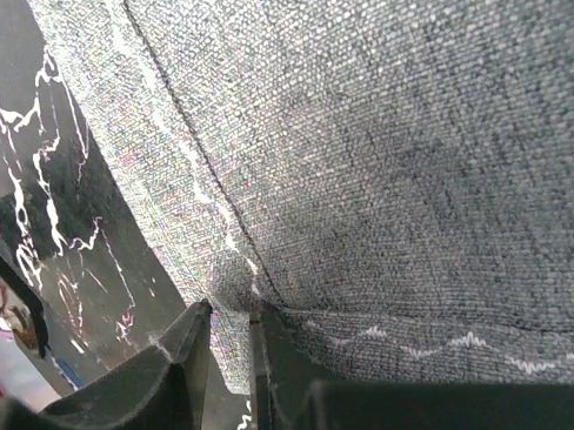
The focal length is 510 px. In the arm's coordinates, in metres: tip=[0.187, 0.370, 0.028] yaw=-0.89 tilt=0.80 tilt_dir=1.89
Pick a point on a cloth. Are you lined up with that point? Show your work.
Cloth: pixel (422, 148)
Going straight down, the gripper lands at: (235, 307)
Gap right in the image ≈ 0.045 m
Gap up in the image ≈ 0.064 m
Image right, in the arm's axes = (cos(yaw), sin(yaw)) = (cos(-0.89), sin(-0.89)) = (0.629, -0.777)
Image up, in the arm's axes = (-sin(yaw), cos(yaw)) = (0.777, 0.629)
Move = gap right × image right + gap up × image up = 0.045 × (0.629, -0.777) + 0.064 × (0.777, 0.629) = (0.078, 0.005) m
Goal = tip + move = (0.187, 0.370) + (0.078, 0.005) = (0.265, 0.375) m
Length of the move = √(0.078² + 0.005²) = 0.078 m
Lined up (within 0.02 m)? 0.078 ≥ 0.02, so no
